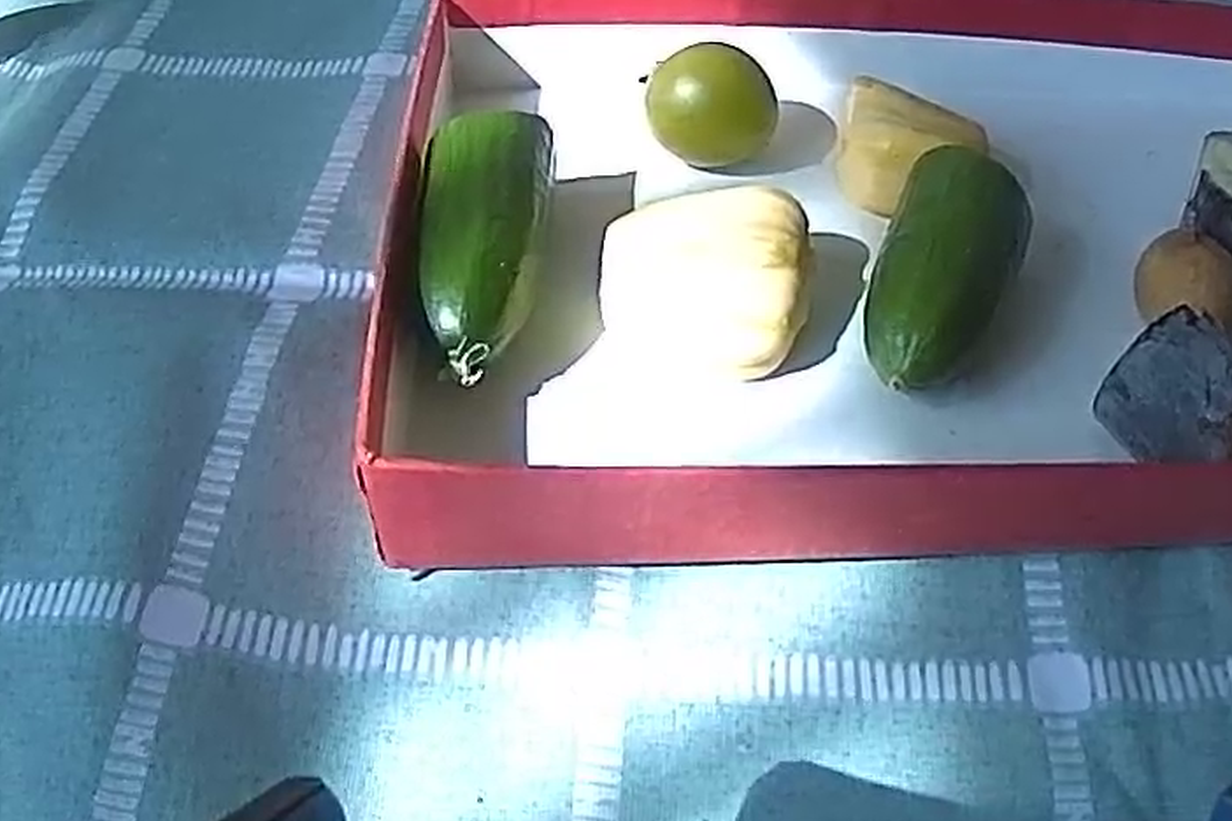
Which direction, right or left, gets the small cucumber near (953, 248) over to the red box near (465, 502)? left
Is the small cucumber less wide than 20 mm? (Y/N) N
Is the small cucumber down or up from the red box near (465, 502), going by the image? up
